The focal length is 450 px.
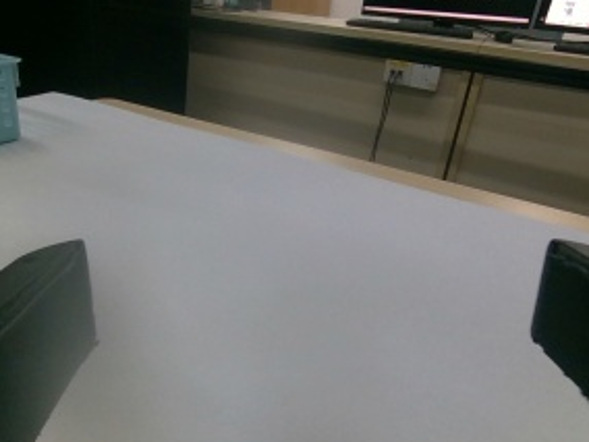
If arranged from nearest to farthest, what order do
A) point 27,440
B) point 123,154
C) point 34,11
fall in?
point 27,440 → point 123,154 → point 34,11

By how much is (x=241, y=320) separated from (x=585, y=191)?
1.397m

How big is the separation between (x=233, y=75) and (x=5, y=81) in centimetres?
129.5

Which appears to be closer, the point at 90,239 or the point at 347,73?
the point at 90,239

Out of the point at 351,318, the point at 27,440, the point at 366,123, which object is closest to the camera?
the point at 27,440

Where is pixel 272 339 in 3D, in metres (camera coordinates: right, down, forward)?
(-0.012, 0.062, 0.237)

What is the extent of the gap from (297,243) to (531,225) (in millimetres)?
216

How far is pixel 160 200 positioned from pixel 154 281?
0.116 metres

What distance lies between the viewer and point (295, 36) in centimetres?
125.7

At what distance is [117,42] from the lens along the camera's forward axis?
46.96 inches

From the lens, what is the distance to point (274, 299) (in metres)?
0.267

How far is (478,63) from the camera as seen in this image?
1051 millimetres

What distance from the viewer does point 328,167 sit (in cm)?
46.8

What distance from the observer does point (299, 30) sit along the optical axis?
1.246 m

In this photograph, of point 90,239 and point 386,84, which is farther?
point 386,84

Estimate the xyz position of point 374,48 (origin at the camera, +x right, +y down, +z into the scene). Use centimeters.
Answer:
(20.2, -43.9, 115.9)

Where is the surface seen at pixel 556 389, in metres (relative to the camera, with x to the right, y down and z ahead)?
(0.128, 0.083, 0.226)

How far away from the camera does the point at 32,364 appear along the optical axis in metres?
0.061

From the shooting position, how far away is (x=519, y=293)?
0.297 m

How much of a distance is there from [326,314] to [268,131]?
1.485 metres

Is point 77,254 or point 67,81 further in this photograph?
point 67,81

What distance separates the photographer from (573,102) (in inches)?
50.50

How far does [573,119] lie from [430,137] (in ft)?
1.273
